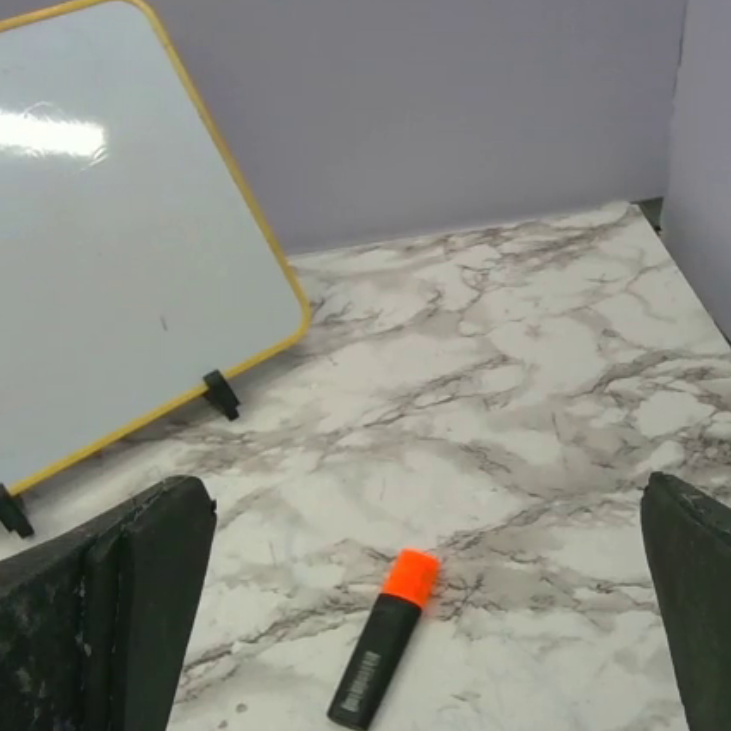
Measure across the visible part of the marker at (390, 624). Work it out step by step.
Physical size ≈ 10.4 cm
Edges: (345, 724), (423, 552)
Size in the image = √((423 - 345)² + (724 - 552)²) = 189 px
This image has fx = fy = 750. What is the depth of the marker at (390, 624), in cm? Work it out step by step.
Depth = focal length × physical size / size in the image = 750 × 10.4 / 189 = 41.3 cm
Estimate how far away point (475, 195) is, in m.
0.72
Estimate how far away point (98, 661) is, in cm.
10.1
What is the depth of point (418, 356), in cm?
59.8
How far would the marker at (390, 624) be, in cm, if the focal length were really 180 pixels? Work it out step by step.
Depth = focal length × physical size / size in the image = 180 × 10.4 / 189 = 9.9 cm
